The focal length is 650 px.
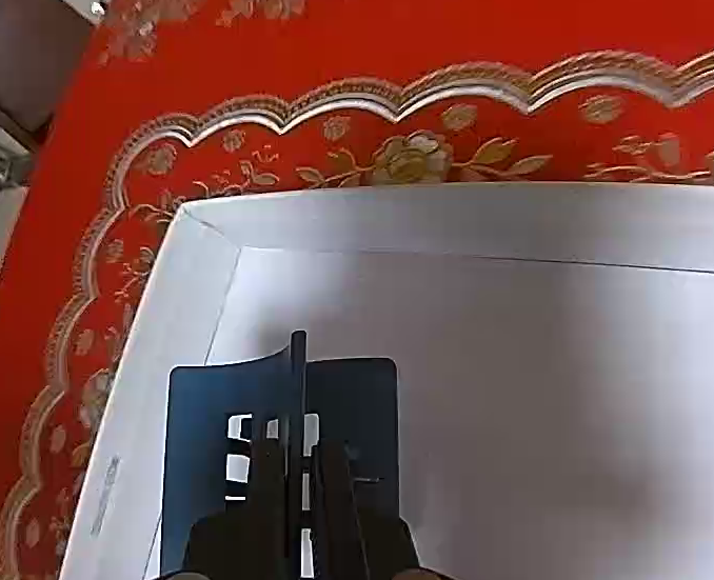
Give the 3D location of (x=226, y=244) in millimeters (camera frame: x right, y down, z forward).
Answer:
(-47, -17, 233)

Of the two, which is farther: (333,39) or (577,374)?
(333,39)

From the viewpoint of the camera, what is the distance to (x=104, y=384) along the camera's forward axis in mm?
256

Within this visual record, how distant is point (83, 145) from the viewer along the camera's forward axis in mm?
334

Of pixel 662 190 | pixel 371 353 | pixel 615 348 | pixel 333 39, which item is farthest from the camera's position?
pixel 333 39

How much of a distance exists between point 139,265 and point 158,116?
0.084 meters

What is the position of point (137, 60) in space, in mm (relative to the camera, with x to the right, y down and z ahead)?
(-123, -132, 340)

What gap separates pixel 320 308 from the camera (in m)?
0.214

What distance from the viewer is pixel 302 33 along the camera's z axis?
276 mm

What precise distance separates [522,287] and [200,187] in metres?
0.151

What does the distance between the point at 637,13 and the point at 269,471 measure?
192 millimetres

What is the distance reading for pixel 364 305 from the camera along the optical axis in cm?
20.6

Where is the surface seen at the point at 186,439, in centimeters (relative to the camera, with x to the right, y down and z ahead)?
(-4.0, 3.6, 14.9)

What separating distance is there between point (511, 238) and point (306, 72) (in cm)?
13.2

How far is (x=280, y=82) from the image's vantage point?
26.9 centimetres

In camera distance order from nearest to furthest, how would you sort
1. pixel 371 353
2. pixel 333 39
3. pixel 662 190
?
pixel 662 190, pixel 371 353, pixel 333 39

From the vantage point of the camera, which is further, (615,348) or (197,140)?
(197,140)

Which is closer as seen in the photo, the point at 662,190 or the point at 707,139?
the point at 662,190

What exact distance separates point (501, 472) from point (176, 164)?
0.199 m

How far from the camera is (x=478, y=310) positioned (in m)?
0.187

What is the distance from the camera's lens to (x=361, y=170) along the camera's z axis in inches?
9.04

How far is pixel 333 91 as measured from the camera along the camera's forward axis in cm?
25.2

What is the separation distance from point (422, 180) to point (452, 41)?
6.1 centimetres
